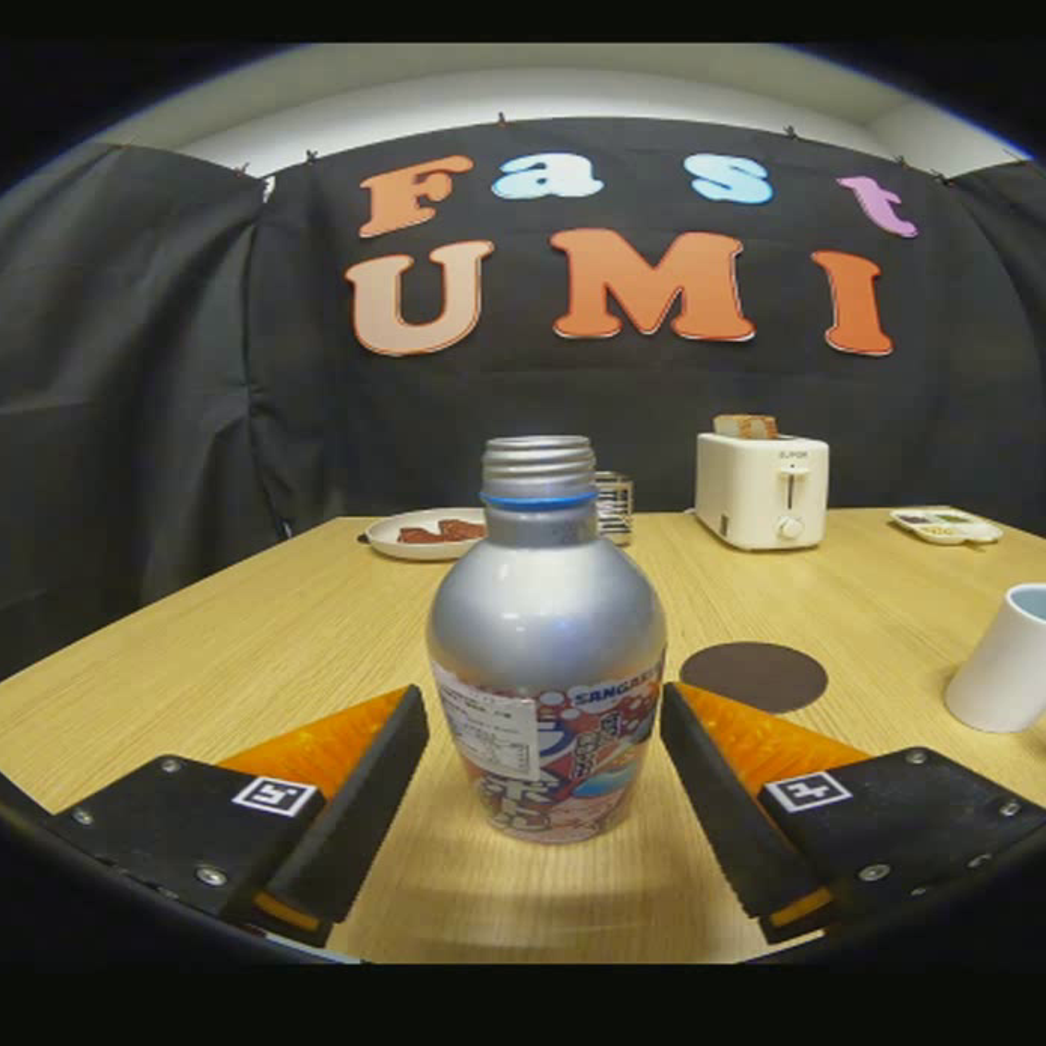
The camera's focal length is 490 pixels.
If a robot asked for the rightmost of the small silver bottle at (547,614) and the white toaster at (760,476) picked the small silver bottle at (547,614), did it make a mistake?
yes

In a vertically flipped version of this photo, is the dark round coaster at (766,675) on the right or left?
right

